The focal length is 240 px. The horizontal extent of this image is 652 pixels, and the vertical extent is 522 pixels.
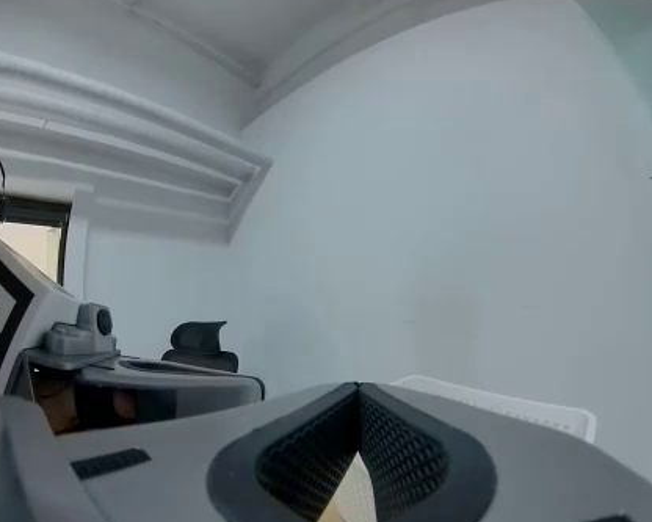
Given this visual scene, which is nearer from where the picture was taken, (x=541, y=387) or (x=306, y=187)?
(x=541, y=387)

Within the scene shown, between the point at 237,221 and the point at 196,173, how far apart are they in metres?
0.43

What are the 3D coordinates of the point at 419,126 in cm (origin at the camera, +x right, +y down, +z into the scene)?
(38.5, -58.6, 89.1)

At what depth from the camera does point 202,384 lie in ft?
0.39

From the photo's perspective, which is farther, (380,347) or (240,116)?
(240,116)

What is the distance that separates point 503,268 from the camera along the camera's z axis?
675 millimetres

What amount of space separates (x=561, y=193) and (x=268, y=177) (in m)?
1.50

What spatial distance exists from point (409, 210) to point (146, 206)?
149.4 cm

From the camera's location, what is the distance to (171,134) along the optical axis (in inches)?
44.44

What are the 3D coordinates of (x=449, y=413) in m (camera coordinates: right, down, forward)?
(0.042, 0.055, 0.068)

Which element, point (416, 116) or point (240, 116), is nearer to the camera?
point (416, 116)

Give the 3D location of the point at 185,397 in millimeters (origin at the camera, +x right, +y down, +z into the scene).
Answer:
(-78, 73, 112)

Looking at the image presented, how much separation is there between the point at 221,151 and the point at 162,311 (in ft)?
3.25

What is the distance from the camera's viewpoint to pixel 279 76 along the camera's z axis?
5.627ft

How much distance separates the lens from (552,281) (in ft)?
1.87

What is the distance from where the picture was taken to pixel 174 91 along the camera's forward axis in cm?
139.5

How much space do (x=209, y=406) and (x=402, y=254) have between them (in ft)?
2.89

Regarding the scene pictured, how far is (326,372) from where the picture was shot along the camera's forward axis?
1.11 m

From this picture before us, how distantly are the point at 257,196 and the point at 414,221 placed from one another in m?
1.05

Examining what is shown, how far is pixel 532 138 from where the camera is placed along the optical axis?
2.019 feet

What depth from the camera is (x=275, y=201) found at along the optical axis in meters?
1.41

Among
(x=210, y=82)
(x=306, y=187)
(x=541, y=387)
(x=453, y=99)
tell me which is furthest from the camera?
(x=210, y=82)

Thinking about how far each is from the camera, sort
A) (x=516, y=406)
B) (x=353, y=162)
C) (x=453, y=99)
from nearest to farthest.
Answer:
1. (x=516, y=406)
2. (x=453, y=99)
3. (x=353, y=162)
